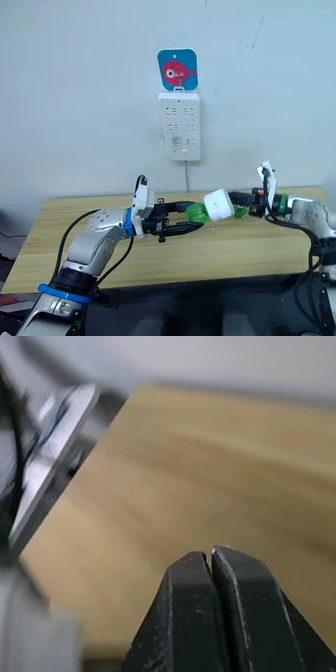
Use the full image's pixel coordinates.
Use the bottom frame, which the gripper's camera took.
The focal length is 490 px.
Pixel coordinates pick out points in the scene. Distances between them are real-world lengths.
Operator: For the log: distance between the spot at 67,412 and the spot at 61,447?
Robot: roughly 8.7 centimeters
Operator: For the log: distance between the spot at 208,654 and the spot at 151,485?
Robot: roughly 45.8 centimeters
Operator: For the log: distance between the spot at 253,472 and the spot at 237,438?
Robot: roughly 5.1 centimeters
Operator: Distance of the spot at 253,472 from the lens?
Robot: Estimated at 41.7 centimeters.
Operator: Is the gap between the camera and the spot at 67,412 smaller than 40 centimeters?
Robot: nope
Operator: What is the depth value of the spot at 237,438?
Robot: Roughly 45.5 centimeters from the viewpoint.
